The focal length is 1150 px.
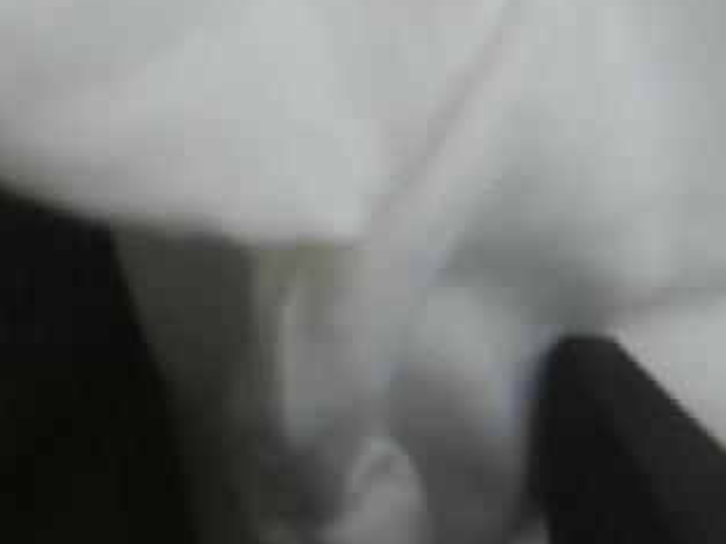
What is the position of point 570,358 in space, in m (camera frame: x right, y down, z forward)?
(0.020, 0.008, 0.113)

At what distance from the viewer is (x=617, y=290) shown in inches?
4.36

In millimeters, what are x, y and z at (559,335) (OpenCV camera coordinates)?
(19, 6, 113)

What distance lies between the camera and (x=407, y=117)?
0.319ft

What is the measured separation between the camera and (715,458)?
0.094 m

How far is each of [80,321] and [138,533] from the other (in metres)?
0.020

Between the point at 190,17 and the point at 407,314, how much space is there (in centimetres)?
3.2

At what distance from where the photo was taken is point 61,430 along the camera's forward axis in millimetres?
97

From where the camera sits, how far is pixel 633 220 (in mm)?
106

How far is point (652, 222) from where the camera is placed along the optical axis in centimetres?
10.7

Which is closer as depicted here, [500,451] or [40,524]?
[40,524]

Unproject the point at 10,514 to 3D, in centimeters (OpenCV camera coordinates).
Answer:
(-2.5, 1.7, 8.6)

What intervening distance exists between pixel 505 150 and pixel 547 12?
12 millimetres

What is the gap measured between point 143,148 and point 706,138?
51mm

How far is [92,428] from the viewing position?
98 mm

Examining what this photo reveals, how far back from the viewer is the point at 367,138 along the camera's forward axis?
9.7 centimetres

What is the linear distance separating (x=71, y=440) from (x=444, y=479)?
0.119 feet

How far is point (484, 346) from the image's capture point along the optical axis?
108 mm

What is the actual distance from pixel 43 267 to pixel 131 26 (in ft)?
0.079
